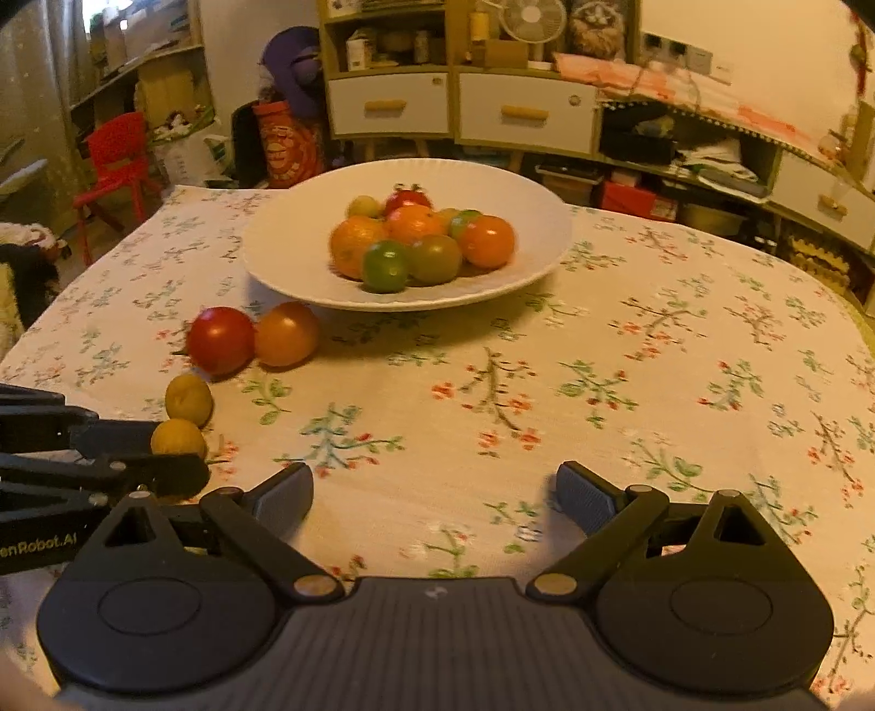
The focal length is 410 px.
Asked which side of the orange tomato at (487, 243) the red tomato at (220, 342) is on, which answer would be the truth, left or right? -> Left
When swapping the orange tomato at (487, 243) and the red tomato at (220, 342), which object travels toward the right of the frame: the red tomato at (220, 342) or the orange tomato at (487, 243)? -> The red tomato
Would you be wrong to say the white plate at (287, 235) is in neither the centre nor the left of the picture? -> Yes
